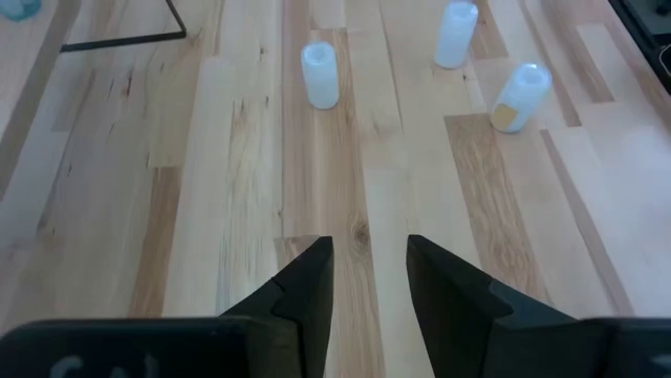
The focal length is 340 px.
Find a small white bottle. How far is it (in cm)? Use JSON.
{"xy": [527, 87], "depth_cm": 28.5}
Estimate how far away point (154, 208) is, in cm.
31.6
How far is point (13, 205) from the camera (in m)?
0.325
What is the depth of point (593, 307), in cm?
26.2
